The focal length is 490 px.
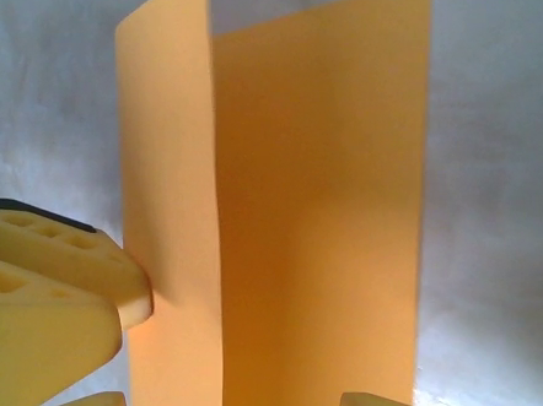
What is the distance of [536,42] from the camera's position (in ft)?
0.318

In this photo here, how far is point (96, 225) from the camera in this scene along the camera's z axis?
245 mm

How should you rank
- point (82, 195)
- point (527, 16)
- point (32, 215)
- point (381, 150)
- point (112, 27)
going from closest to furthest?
point (527, 16) → point (381, 150) → point (32, 215) → point (112, 27) → point (82, 195)

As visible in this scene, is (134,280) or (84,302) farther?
(134,280)

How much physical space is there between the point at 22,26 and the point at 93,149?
120 millimetres

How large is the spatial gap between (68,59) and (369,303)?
20.7 cm

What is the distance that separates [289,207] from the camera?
5.76 inches

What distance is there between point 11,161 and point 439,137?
323 mm

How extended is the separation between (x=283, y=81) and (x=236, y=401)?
0.114 m

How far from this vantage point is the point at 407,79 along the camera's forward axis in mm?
116

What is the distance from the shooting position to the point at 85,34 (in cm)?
23.3

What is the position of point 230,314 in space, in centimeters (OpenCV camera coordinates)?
(-1.5, 4.0, 17.2)

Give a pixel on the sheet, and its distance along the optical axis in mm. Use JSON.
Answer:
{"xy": [329, 242], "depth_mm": 136}

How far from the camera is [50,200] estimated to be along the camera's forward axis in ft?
0.955

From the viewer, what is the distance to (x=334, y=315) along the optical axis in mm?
137

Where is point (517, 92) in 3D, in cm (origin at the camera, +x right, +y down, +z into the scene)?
(4.8, -2.1, 10.0)

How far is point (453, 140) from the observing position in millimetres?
110

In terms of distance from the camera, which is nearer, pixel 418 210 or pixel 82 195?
pixel 418 210
